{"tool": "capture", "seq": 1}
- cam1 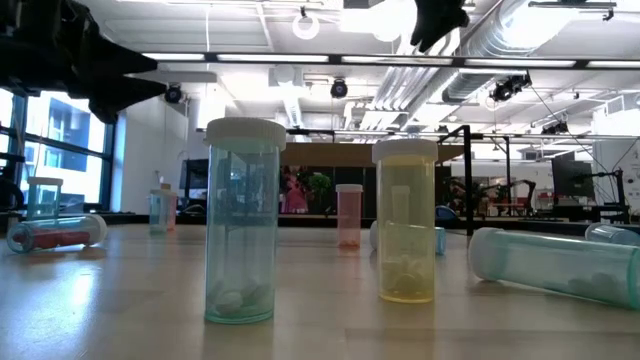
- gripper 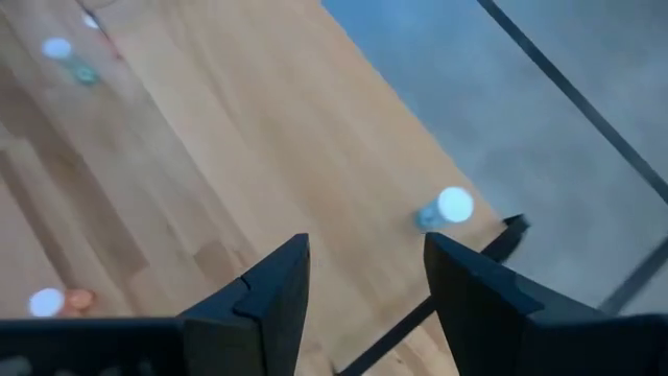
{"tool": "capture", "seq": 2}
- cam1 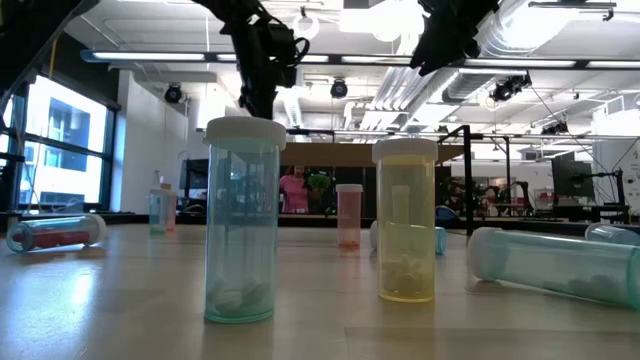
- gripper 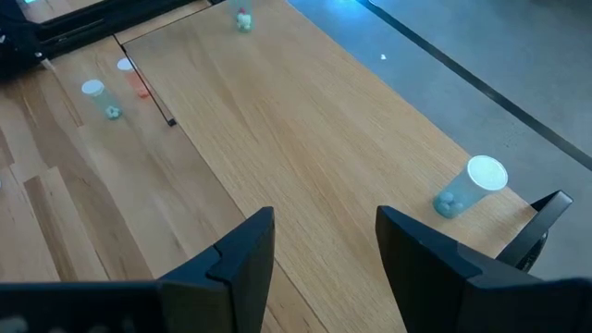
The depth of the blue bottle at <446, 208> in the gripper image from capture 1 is 245 mm.
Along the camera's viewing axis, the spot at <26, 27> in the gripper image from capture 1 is 462 mm out.
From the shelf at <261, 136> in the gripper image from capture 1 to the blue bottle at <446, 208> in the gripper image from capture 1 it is 173 mm.
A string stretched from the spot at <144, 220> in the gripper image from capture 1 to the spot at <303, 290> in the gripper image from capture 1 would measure 397 mm.
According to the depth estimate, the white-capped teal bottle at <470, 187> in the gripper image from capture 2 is 201 mm from the camera.
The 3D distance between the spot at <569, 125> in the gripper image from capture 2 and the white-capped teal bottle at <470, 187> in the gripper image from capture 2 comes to 1843 mm.
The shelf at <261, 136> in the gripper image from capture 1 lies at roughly 307 mm from the camera.
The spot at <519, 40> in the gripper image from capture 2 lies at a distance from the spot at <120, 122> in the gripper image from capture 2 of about 2240 mm.
